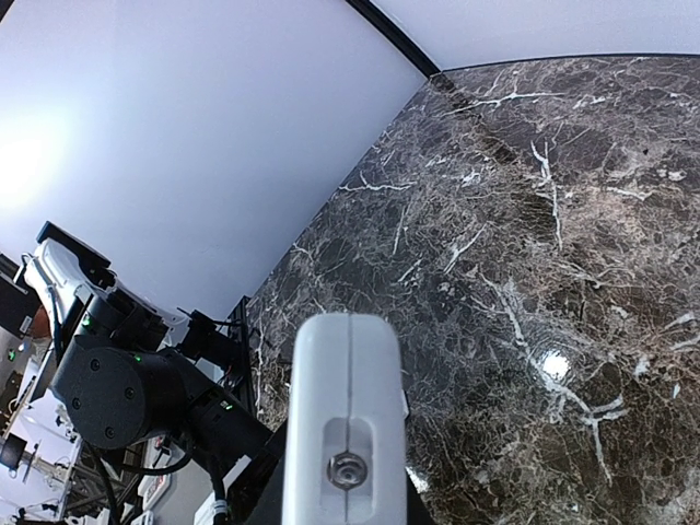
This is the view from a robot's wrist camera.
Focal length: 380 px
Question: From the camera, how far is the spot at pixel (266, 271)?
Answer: 35.2 in.

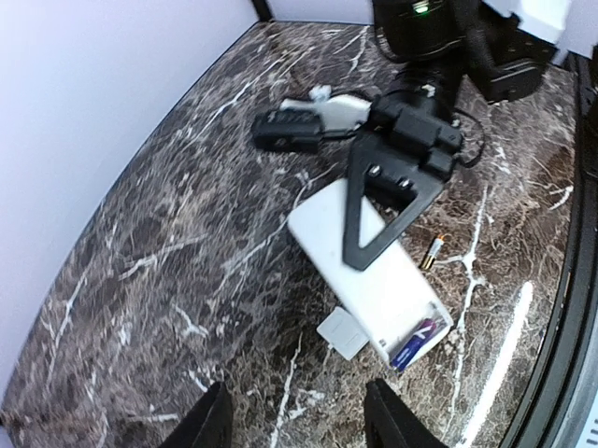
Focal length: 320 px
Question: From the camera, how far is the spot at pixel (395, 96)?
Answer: 8.5 in.

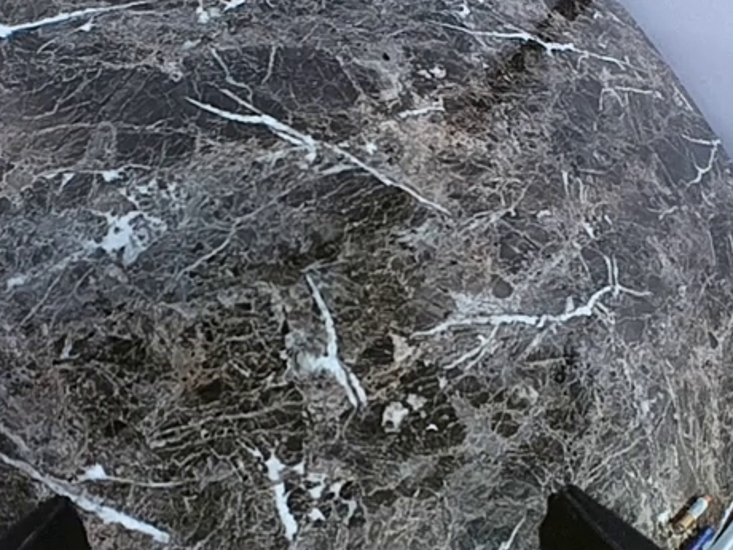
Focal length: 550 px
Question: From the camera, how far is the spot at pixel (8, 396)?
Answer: 7.6 in.

